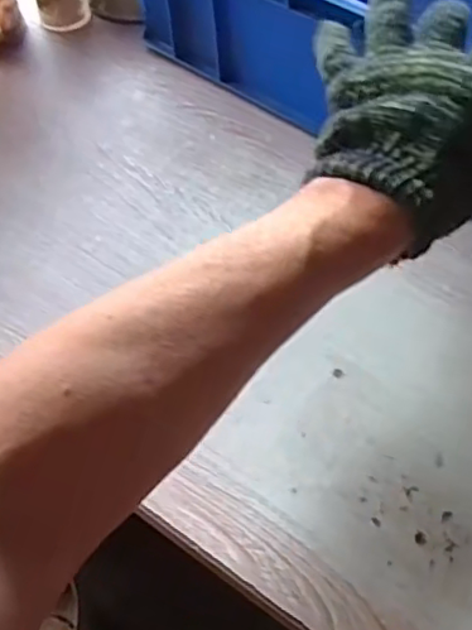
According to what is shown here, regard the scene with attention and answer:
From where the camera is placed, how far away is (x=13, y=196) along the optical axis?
0.563 m

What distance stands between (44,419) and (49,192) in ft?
1.082

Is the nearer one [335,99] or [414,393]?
[335,99]

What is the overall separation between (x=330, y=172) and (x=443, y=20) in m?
0.115

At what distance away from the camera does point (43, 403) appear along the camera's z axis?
0.269 metres

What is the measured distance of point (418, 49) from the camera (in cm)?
40.5

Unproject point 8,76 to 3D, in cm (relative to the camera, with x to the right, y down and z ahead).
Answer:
(-20.4, -21.4, 67.5)

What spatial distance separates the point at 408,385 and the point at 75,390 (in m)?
0.248

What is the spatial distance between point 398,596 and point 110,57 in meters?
0.512

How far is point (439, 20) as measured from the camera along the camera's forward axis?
16.12 inches

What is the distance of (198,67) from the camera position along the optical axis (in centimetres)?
62.2

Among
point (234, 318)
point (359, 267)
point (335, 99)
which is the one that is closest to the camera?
point (234, 318)

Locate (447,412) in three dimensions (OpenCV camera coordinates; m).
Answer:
(0.131, 0.060, 0.445)

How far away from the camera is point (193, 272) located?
0.325 meters

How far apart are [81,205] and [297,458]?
0.255m

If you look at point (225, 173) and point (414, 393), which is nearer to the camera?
point (414, 393)

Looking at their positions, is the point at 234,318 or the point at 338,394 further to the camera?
the point at 338,394

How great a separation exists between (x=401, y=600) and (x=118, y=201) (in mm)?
341

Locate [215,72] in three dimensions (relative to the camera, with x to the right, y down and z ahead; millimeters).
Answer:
(-17, -200, 612)

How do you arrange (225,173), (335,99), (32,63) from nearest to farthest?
(335,99) < (225,173) < (32,63)

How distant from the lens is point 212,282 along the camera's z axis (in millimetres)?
323

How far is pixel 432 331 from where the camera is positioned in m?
0.478

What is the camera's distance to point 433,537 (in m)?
0.399
